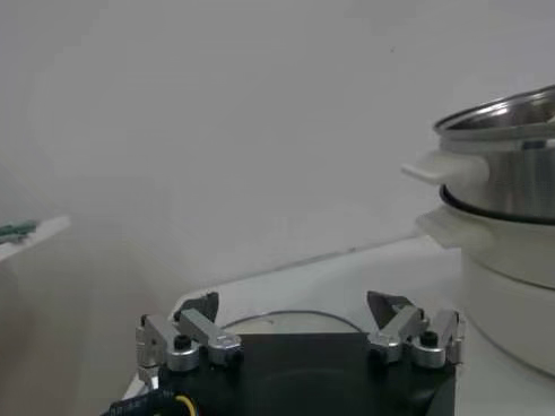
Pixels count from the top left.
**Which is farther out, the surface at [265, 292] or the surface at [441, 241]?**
That would be the surface at [265, 292].

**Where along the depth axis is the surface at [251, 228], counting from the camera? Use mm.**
688 mm or so.

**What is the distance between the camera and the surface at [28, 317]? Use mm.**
739 mm or so.

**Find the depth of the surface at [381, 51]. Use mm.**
609 mm or so.

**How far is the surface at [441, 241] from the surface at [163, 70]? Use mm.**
Best guess: 509 mm.

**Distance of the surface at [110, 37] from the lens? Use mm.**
Looks like 602 mm.

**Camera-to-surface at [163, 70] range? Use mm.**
It's roughly 616 mm from the lens.

